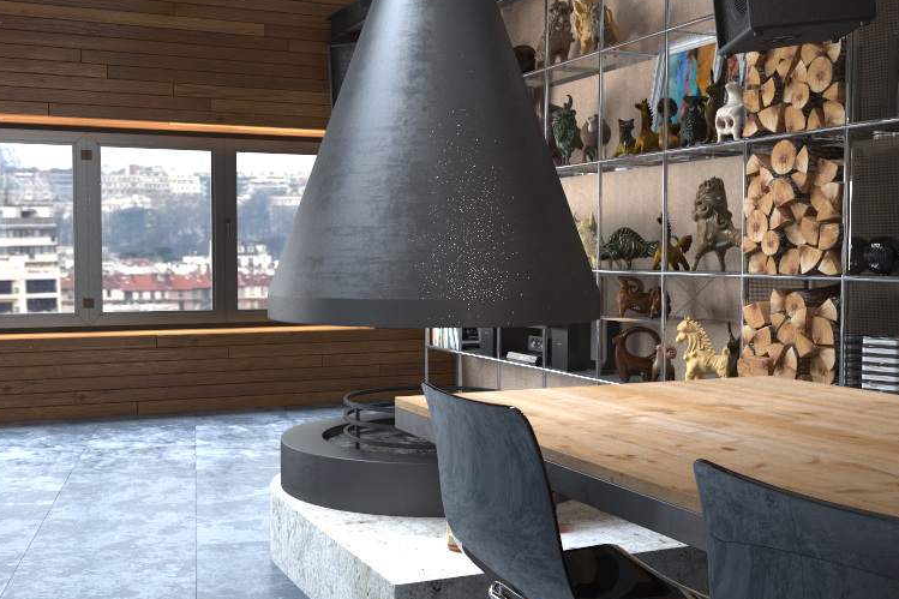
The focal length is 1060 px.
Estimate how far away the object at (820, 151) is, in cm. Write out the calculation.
Edge pixels: (797, 152), (842, 157)
Physical size ≈ 18.1 cm
Size in the image = √((842 - 797)² + (157 - 152)²) = 45 px
Distance from the camera = focal length × physical size / size in the image = 1060 × 18.1 / 45 = 426.4 cm
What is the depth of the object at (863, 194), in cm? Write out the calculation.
Edge pixels: (820, 190), (886, 189)
Physical size ≈ 25.5 cm
Size in the image = √((886 - 820)² + (190 - 189)²) = 66 px
Distance from the camera = focal length × physical size / size in the image = 1060 × 25.5 / 66 = 409.5 cm
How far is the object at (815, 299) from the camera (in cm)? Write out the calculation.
Edge pixels: (785, 304), (840, 295)
Physical size ≈ 22.6 cm
Size in the image = √((840 - 785)² + (304 - 295)²) = 56 px
Distance from the camera = focal length × physical size / size in the image = 1060 × 22.6 / 56 = 427.8 cm
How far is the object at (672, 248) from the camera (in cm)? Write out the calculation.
Edge pixels: (659, 215), (659, 268)
Physical size ≈ 26.0 cm
Size in the image = 268 - 215 = 53 px
Distance from the camera = focal length × physical size / size in the image = 1060 × 26.0 / 53 = 520.0 cm
